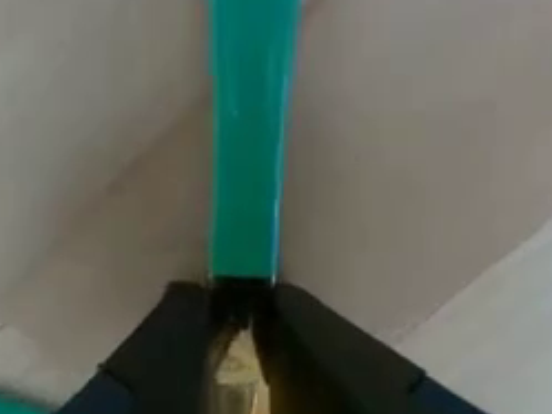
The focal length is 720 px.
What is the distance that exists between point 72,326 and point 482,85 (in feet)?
0.214

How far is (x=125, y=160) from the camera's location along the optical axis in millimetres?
95

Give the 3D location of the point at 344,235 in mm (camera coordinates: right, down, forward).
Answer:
(9, 4, 104)

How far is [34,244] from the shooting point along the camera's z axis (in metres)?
0.095

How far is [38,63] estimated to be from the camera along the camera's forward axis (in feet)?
0.293

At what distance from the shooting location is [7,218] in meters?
0.094

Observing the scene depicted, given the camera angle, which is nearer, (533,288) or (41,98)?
(41,98)

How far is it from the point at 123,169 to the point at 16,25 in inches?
0.92

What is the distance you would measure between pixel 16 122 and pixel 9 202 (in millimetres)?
11

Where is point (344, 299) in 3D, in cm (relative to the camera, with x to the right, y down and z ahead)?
(0.9, 1.3, 10.6)

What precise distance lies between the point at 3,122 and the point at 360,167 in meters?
0.049

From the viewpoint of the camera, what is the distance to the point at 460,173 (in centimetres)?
10.4

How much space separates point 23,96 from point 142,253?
0.027 metres

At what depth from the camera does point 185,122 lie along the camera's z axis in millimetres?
95

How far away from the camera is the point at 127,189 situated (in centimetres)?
9.6

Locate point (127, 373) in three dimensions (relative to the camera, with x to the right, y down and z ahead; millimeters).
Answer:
(-16, 18, 74)

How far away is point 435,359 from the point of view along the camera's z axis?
0.365 feet

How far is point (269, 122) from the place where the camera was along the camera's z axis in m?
0.093
